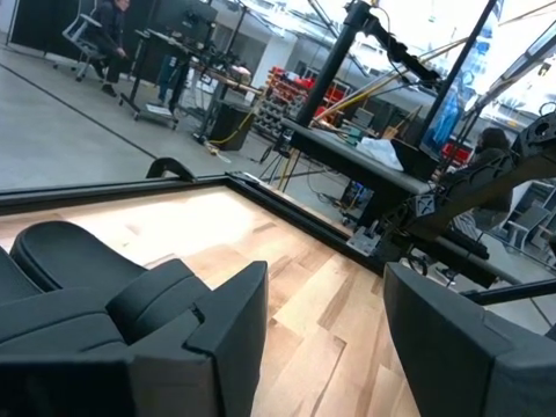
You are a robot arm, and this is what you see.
[request] Q: distance between the point at x=290, y=239 and the black slides at x=48, y=272, in inches?
[reply] 17.4 inches
[request] Judge whether the point at x=105, y=301 lies more than 5.1 inches away from the camera. (yes/no)
[reply] yes
[request] Tell me which of the black slides at x=48, y=272 and the point at x=302, y=383 is more distant from the lens.
[reply] the point at x=302, y=383
[request] Does the point at x=408, y=287 appear closer to the camera than the point at x=227, y=367 in this picture? (yes/no)
[reply] no
